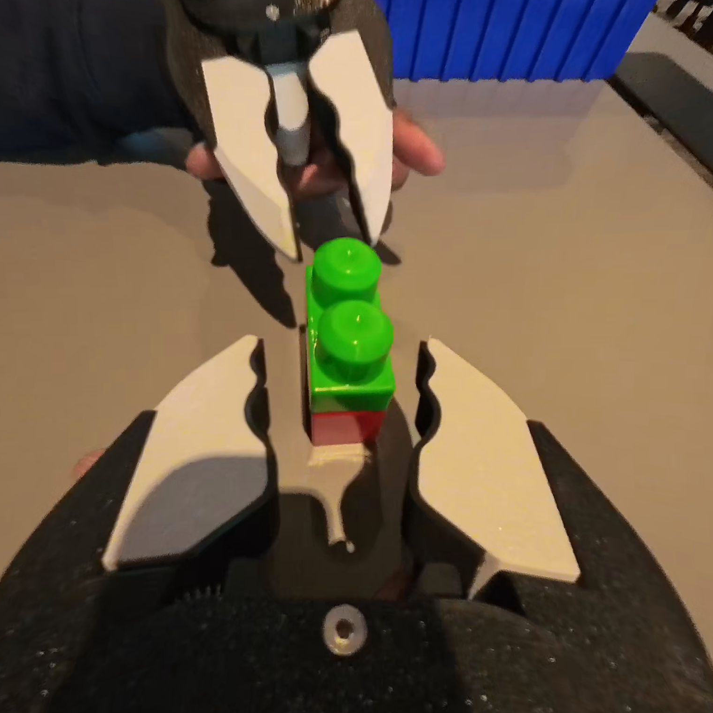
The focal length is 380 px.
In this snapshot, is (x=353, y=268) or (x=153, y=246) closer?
(x=353, y=268)

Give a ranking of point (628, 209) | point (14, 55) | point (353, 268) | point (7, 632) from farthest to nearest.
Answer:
1. point (628, 209)
2. point (14, 55)
3. point (353, 268)
4. point (7, 632)

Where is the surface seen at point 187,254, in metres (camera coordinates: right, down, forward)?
(-0.112, -0.066, 0.244)

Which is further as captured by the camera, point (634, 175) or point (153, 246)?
point (634, 175)

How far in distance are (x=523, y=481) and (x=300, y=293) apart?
0.184 m

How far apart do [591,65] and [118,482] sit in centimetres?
55.6

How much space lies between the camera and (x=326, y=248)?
145 mm

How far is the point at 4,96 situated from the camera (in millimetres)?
237

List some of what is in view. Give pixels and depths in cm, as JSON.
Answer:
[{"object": "red block", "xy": [340, 430], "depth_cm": 16.9}, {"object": "green block", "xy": [349, 352], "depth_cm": 12.3}, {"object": "blue ribbed bin", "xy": [501, 11], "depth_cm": 36.3}]

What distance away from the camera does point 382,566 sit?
0.159 meters

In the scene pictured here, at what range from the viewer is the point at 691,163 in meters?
0.363

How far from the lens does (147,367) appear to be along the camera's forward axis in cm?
19.8

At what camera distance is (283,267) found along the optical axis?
0.808 ft

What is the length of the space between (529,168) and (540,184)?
0.022 m

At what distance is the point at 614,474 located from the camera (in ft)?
0.623

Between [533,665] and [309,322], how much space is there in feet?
0.405

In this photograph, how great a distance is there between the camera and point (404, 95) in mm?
382

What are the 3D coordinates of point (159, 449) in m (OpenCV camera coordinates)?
(-0.042, 0.020, 0.079)
